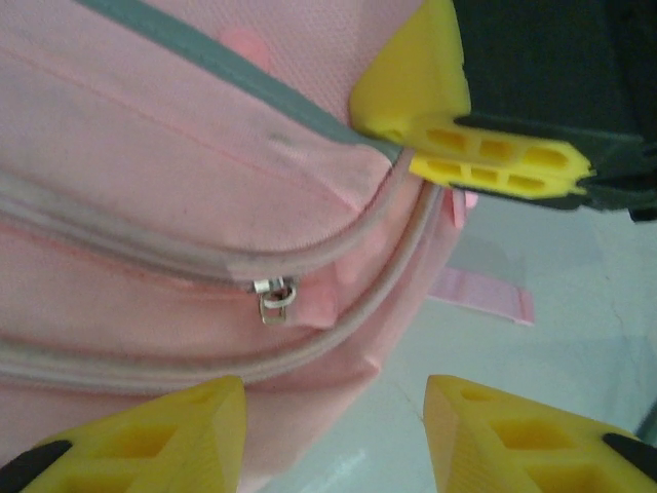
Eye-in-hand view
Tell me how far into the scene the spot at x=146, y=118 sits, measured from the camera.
approximately 9.6 centimetres
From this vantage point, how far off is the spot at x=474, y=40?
approximately 9.2 centimetres
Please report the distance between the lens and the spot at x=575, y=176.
approximately 9.7 centimetres
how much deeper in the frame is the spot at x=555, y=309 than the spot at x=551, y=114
approximately 23.6 centimetres
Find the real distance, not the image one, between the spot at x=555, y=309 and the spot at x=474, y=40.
approximately 29.0 centimetres
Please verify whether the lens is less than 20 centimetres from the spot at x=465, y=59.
yep
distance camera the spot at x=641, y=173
approximately 9.3 centimetres
